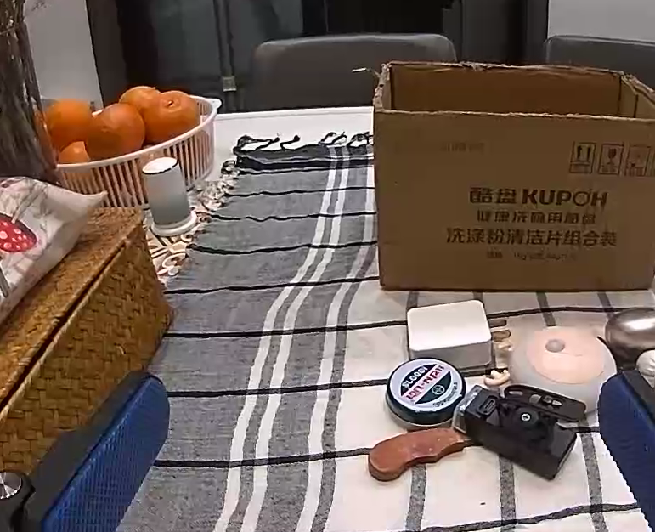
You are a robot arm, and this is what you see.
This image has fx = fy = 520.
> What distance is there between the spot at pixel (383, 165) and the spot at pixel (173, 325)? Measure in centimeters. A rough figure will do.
approximately 21 centimeters
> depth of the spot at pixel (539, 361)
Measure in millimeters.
approximately 296 millimeters
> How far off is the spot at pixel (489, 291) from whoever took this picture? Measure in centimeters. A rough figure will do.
approximately 40 centimeters
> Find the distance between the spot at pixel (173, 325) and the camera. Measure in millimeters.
approximately 405 millimeters
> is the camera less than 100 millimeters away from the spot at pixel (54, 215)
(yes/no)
no
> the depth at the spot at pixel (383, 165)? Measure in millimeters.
approximately 355 millimeters
